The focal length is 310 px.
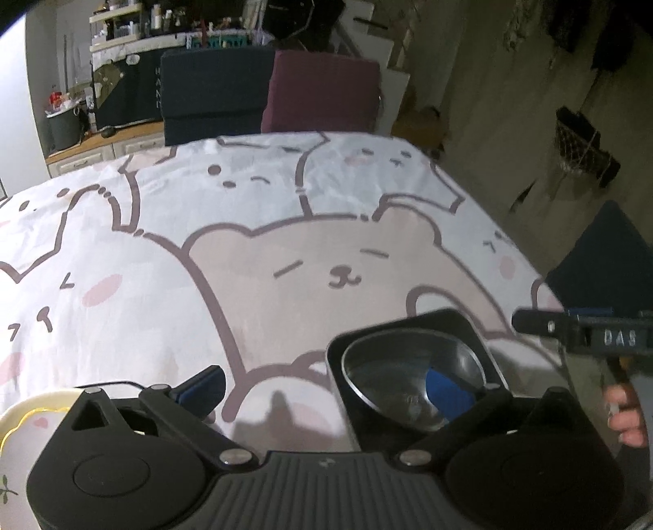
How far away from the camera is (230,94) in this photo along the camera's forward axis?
2.752 ft

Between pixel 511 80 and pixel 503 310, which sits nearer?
pixel 503 310

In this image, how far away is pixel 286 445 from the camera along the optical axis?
0.667ft

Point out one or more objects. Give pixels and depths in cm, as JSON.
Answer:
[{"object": "black tray", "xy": [457, 321], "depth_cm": 20.8}]

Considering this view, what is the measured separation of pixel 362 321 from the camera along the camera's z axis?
0.28 metres

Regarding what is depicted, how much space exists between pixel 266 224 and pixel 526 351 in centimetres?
33.9

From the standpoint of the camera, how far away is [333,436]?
8.42 inches

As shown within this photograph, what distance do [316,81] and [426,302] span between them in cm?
170.2

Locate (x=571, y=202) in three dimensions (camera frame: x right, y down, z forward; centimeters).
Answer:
(176.5, -68.2, 156.9)

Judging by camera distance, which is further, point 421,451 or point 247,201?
point 247,201

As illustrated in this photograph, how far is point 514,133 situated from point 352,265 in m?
2.49

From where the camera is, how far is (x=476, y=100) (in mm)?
2045

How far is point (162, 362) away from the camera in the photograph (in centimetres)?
22.1

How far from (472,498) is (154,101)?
6.931 ft

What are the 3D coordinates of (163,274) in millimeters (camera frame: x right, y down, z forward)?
(-159, -22, 271)

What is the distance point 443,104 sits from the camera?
2.40 meters

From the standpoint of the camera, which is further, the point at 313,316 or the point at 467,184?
the point at 467,184

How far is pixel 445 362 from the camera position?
0.648ft
